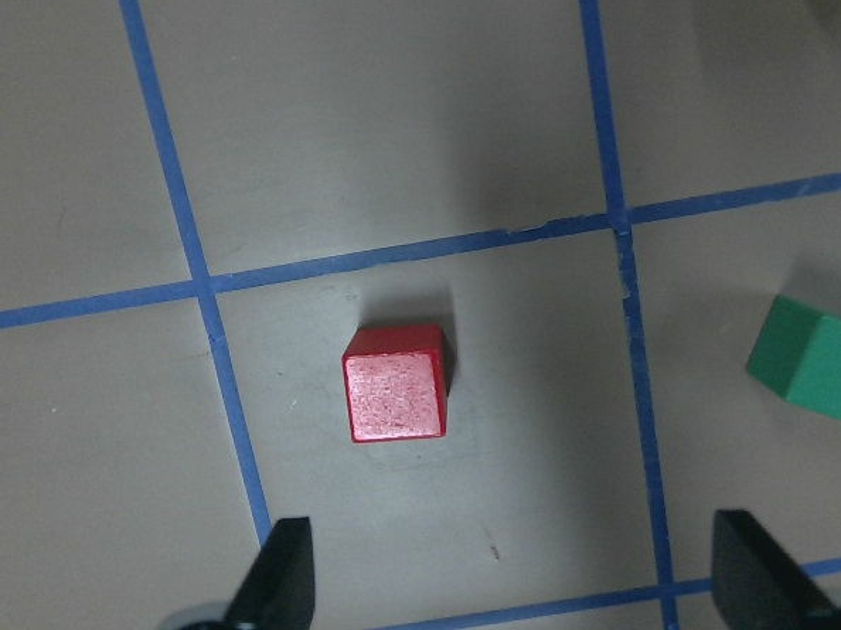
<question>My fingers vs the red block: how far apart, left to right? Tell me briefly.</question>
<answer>Maybe 4.4 centimeters to the left.</answer>
